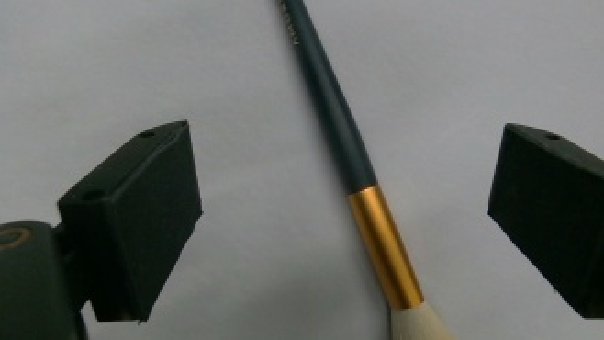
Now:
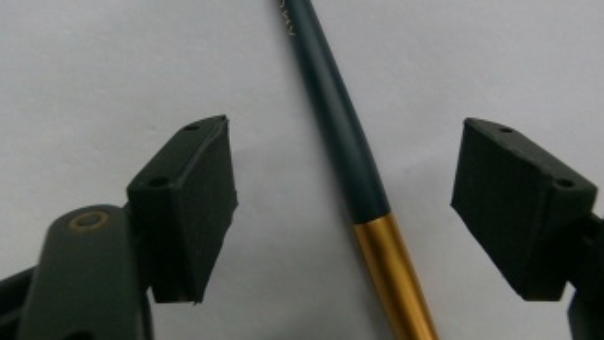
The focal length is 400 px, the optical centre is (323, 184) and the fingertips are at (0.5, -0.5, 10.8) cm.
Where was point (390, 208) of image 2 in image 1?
[377, 183]
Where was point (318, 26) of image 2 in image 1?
[316, 37]
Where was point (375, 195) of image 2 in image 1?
[365, 171]
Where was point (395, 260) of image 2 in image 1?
[383, 224]
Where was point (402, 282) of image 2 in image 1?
[389, 242]
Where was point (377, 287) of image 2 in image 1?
[367, 247]
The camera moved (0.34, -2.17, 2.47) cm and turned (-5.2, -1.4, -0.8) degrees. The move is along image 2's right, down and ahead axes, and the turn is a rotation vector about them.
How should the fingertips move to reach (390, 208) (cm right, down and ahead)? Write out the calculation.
Match in image 1: (377, 183)
Lens distortion: small
With the camera's turn undone = (377, 183) rotated by (5.2, 1.4, 0.8) degrees = (388, 147)
Parallax in y = 147 - 208 = -61 px
Pixels from centre = 147 - 184 = -37 px
Depth = (focal length * move down - pixels from centre * move ahead) / parallax = (400 * (-2.17) - (-37) * 2.47) / (-61) = (-868 - (-91.39)) / (-61) = -776.61 / (-61) = 12.7 cm
Right of the camera = (x - centre x) * depth / focal length = (390 - 323) * 12.7 / 400 = 2.1 cm
Down from the camera = (y - centre y) * depth / focal length = (208 - 184) * 12.7 / 400 = 0.8 cm
From the fingertips = (right, down, depth) - fingertips = (2.1, 0.8, 12.7) - (0.5, -0.5, 10.8) = (1.6, 1.3, 1.9) cm
Between the fingers? maybe
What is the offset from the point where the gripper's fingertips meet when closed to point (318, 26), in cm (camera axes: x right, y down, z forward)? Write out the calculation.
Match in image 1: (316, 37)
Lens distortion: small
With the camera's turn undone = (316, 37) rotated by (5.2, 1.4, 0.8) degrees = (328, -6)
Parallax in y = -6 - 26 = -32 px
Pixels from centre = -6 - 184 = -190 px
Depth = (focal length * move down - pixels from centre * move ahead) / parallax = (400 * (-2.17) - (-190) * 2.47) / (-32) = (-868 - (-469.3)) / (-32) = -398.7 / (-32) = 12.5 cm
Right of the camera = (x - centre x) * depth / focal length = (318 - 323) * 12.5 / 400 = -0.2 cm
Down from the camera = (y - centre y) * depth / focal length = (26 - 184) * 12.5 / 400 = -4.9 cm
From the fingertips = (right, down, depth) - fingertips = (-0.2, -4.9, 12.5) - (0.5, -0.5, 10.8) = (-0.7, -4.4, 1.7) cm
Between the fingers? no
